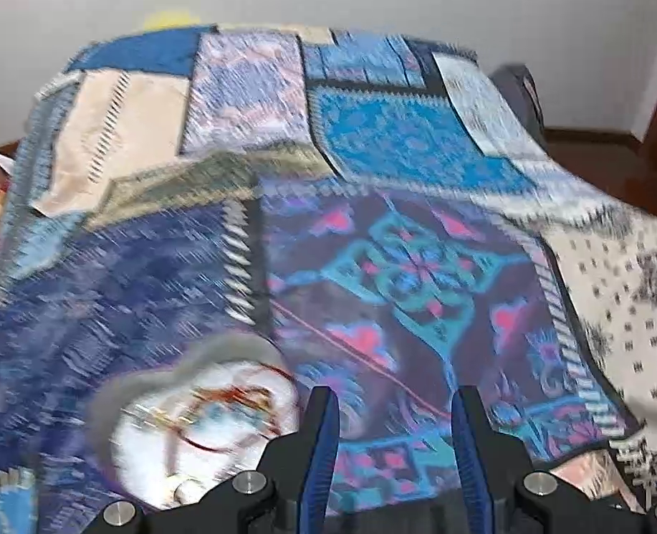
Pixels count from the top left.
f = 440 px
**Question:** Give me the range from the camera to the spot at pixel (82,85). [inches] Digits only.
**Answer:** 20.0

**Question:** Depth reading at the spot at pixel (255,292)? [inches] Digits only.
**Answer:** 10.1

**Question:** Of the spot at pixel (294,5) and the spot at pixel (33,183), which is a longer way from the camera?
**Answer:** spot at pixel (294,5)

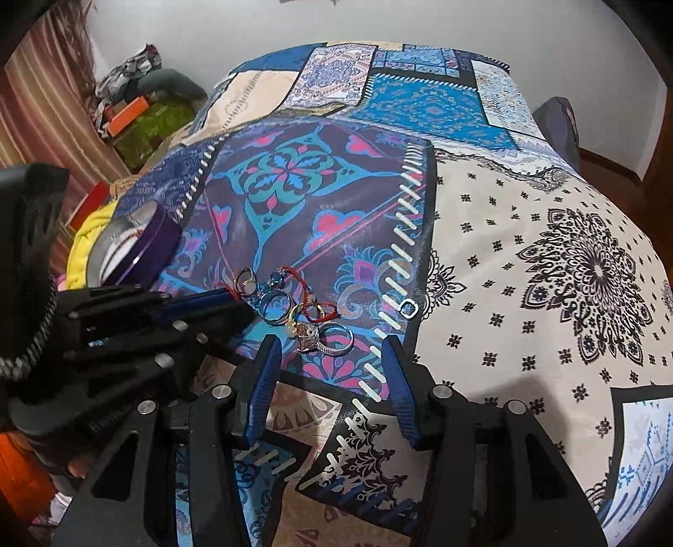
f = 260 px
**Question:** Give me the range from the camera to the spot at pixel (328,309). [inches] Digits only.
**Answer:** 5.7

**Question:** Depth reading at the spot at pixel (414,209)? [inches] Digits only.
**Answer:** 5.9

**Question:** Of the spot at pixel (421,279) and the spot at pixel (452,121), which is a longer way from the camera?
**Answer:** spot at pixel (452,121)

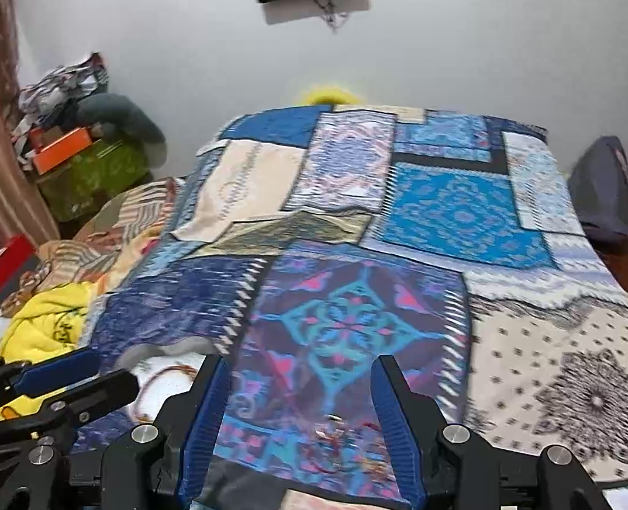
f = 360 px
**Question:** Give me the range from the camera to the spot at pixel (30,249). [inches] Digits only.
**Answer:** 40.2

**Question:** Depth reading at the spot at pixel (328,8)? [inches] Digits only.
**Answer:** 45.2

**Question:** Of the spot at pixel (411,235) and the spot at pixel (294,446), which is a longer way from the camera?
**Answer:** spot at pixel (411,235)

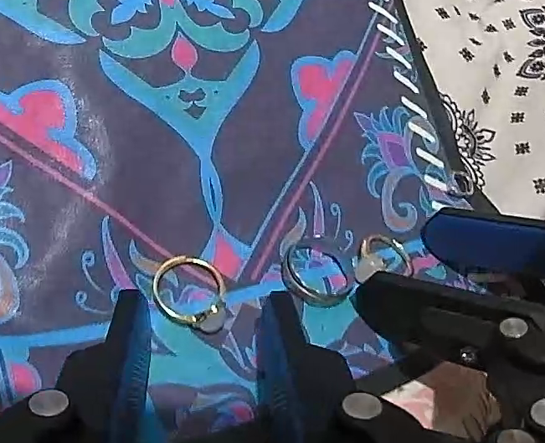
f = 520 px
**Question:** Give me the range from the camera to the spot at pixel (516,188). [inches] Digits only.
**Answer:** 7.2

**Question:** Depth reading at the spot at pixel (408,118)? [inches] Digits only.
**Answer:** 7.3

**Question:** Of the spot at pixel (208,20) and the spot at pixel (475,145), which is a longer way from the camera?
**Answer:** spot at pixel (475,145)

